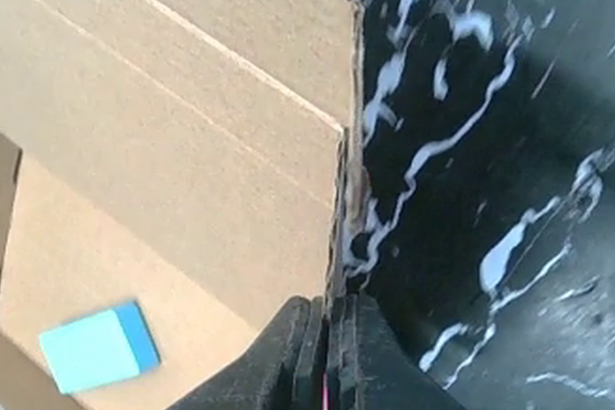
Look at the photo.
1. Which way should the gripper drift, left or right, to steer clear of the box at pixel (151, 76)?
right
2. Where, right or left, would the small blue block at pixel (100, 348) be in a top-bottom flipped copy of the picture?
left
